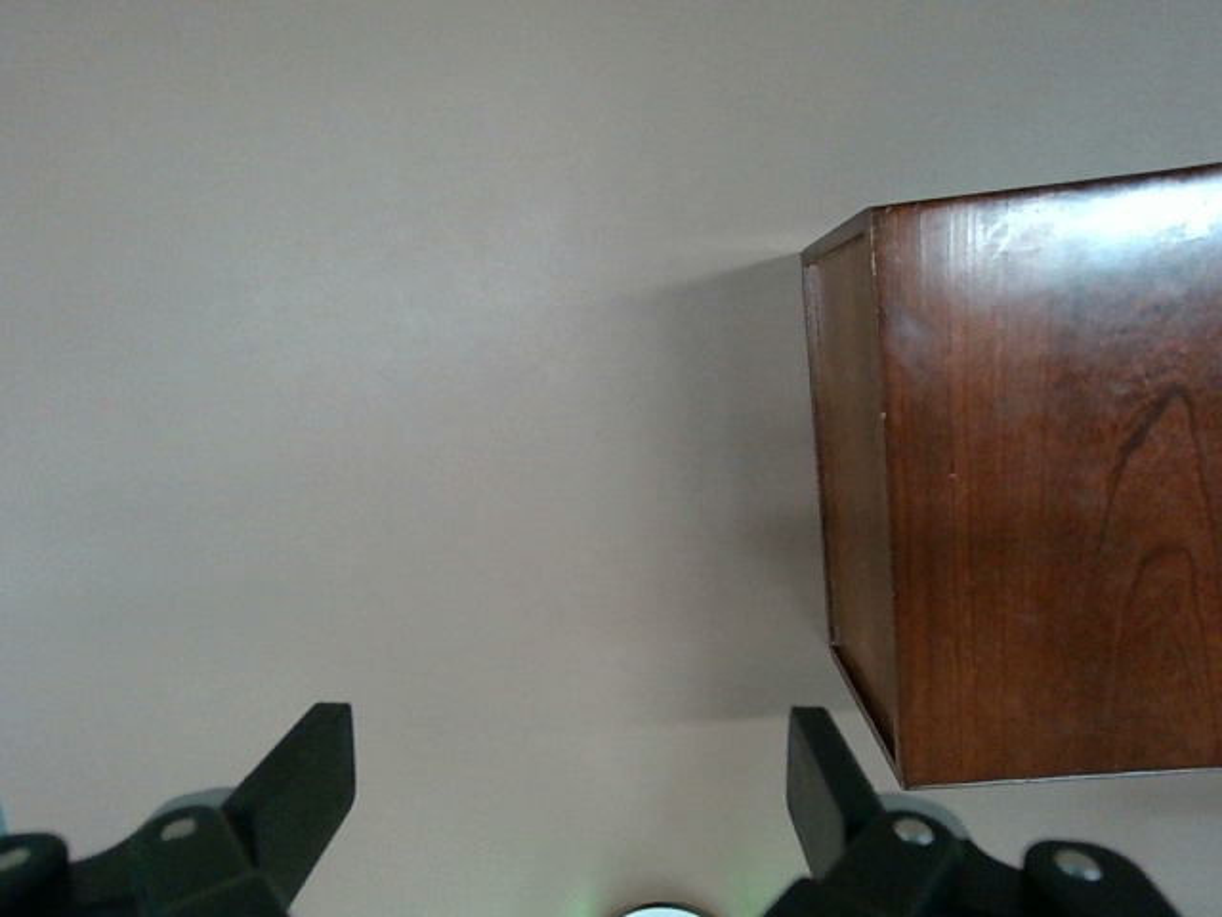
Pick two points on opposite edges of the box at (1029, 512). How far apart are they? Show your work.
Real size: about 33.8 cm
Endpoints: (1010, 192), (1046, 773)
Apparent size = sqrt((1046 - 1010)^2 + (773 - 192)^2) = 582 px
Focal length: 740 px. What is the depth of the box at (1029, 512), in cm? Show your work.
Depth = focal length * real size / apparent size = 740 * 33.8 / 582 = 43.0 cm
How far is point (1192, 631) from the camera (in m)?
0.421
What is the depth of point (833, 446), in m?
0.564
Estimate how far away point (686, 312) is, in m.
0.621
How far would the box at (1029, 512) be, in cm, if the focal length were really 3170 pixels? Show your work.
Depth = focal length * real size / apparent size = 3170 * 33.8 / 582 = 184.1 cm
